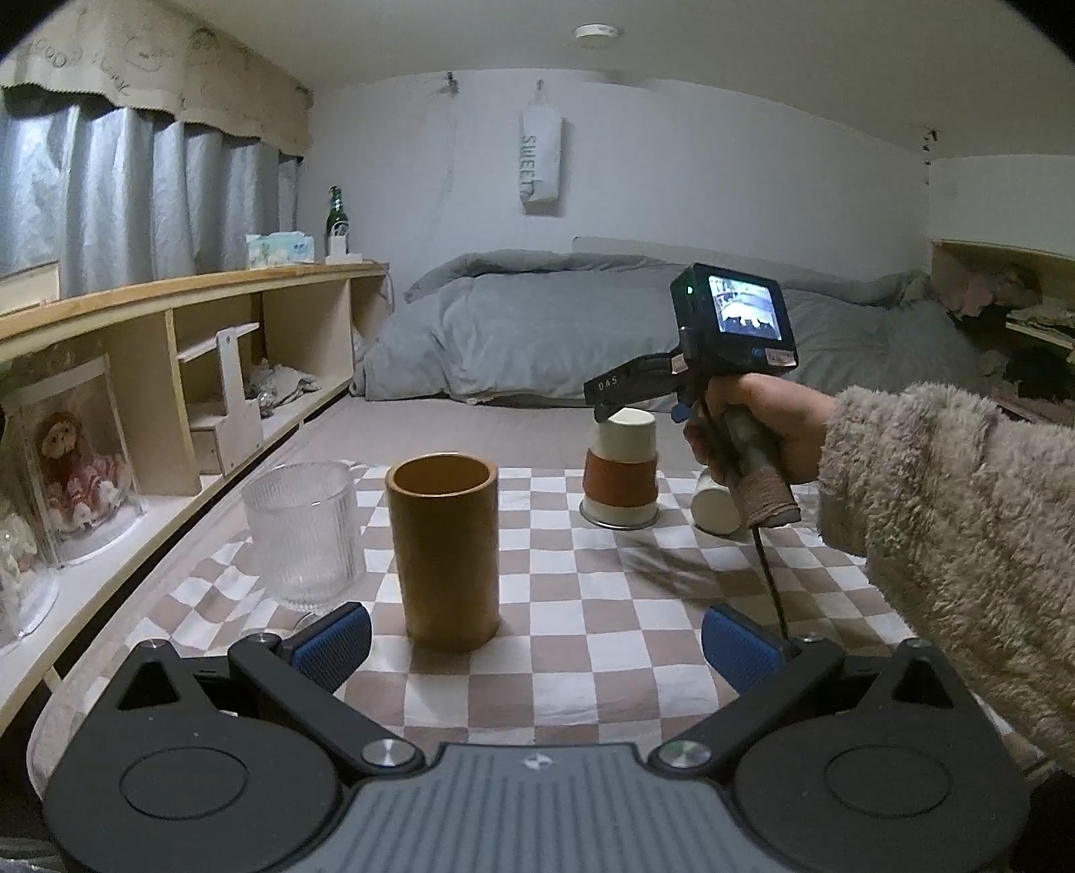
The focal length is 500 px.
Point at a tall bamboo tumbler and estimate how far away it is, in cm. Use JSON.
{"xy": [442, 498], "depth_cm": 28.0}
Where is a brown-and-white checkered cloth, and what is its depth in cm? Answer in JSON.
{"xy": [595, 650], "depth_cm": 33.2}
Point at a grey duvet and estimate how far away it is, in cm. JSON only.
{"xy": [524, 326], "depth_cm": 112.1}
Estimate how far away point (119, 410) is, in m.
0.489
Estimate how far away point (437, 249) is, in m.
1.364
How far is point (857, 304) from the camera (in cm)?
134.9
